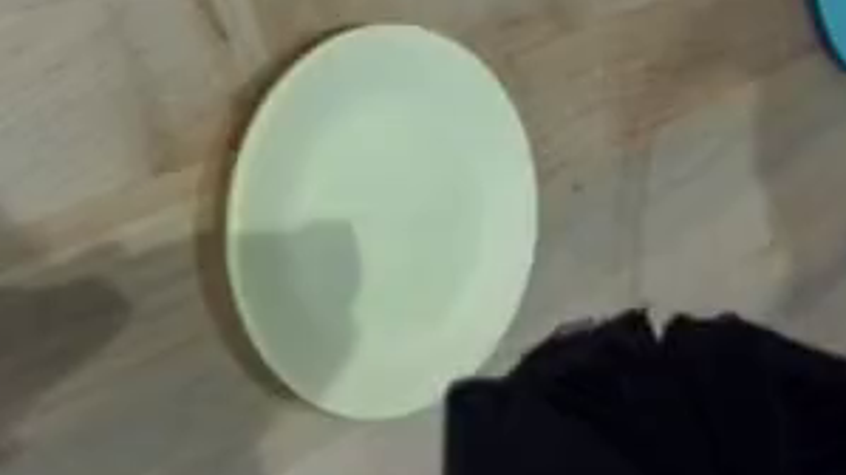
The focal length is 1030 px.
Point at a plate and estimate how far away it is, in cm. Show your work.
Location: (383, 185)
Endpoints: (381, 26), (381, 417)
Apparent size = 417 - 26 = 391 px
Real size ≈ 11.4 cm
Depth = focal length × real size / apparent size = 1030 × 11.4 / 391 = 30.0 cm
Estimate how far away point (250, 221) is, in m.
0.27
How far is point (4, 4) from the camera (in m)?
0.23
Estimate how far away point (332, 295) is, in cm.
29.6
